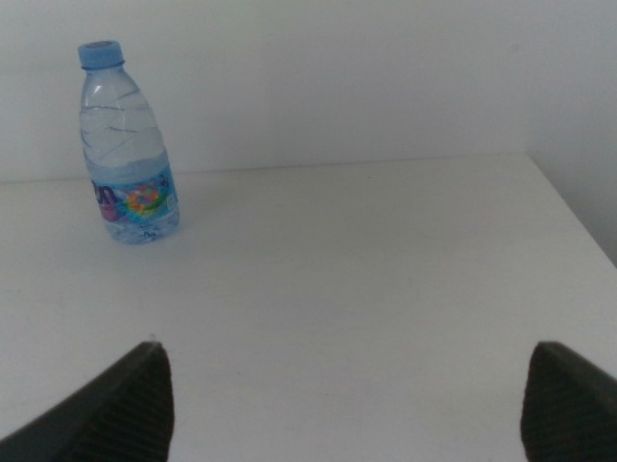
Of the point at x=393, y=330 and the point at x=4, y=91, the one in front from the camera's view is the point at x=393, y=330.
Measured in 3D, the distance from the point at x=564, y=36 to the point at x=393, y=330 is 0.378 m.
The range from the camera to the point at x=564, y=36 is 0.583 m.
The depth of the point at x=364, y=154 is 0.643 m.
